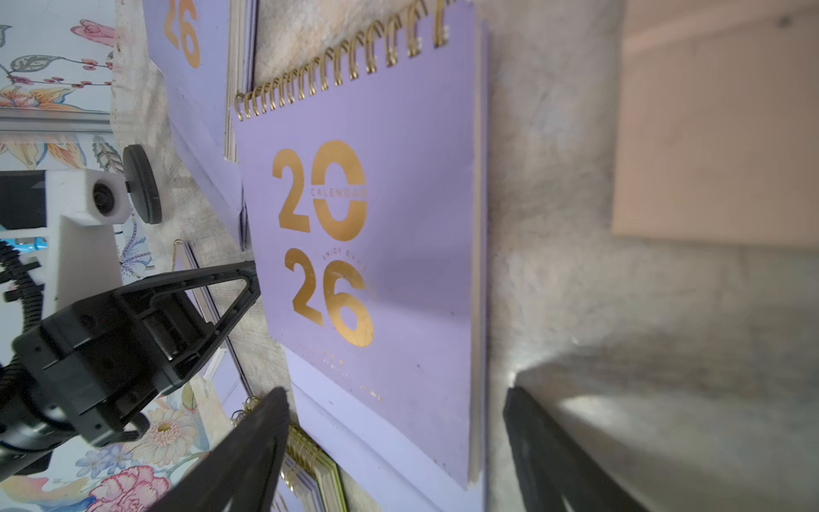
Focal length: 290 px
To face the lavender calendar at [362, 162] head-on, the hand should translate 0.6 inches to the left and 2.6 inches up.
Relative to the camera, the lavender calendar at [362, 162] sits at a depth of 4.1 inches.
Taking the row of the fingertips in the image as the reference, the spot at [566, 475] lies below it.
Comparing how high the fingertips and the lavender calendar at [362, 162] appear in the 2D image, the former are lower.
